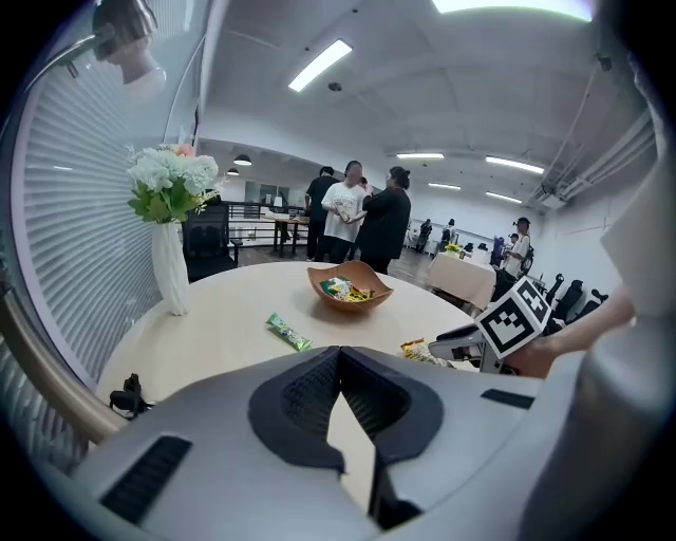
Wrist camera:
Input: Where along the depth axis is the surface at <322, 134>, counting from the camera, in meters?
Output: Looks like 3.014m.
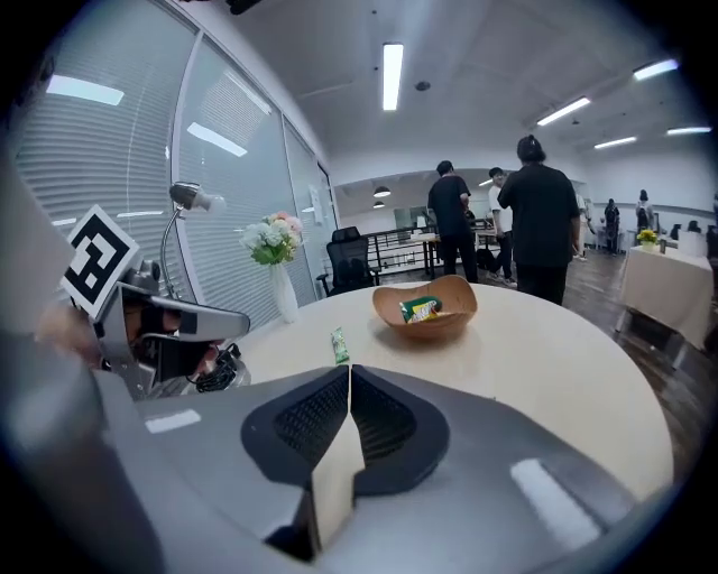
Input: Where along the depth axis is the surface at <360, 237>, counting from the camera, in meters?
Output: Looks like 1.976m.
